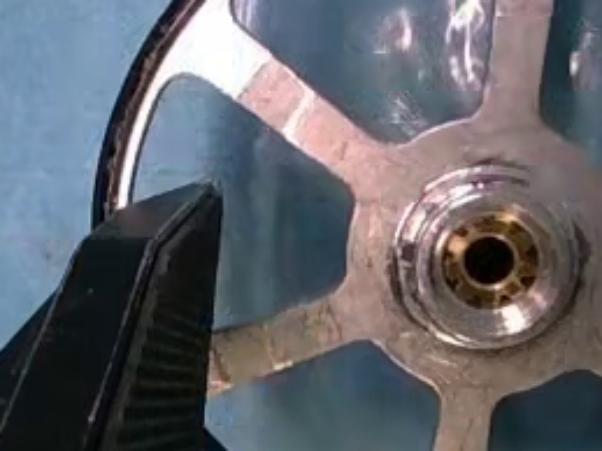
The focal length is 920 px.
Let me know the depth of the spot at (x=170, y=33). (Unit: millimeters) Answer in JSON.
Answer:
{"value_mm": 101}
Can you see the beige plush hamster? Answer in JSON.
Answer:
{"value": false}
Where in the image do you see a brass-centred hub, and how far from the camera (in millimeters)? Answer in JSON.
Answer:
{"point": [489, 252], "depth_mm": 94}
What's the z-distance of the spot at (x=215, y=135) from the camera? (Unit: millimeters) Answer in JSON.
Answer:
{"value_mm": 139}
